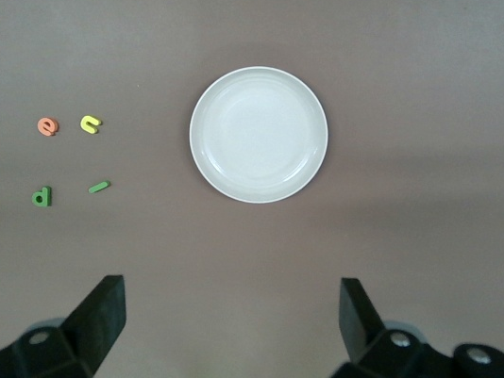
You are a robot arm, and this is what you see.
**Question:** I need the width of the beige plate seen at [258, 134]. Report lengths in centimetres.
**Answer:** Probably around 19.9 cm.

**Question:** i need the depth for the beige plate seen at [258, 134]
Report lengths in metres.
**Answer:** Its depth is about 0.544 m.

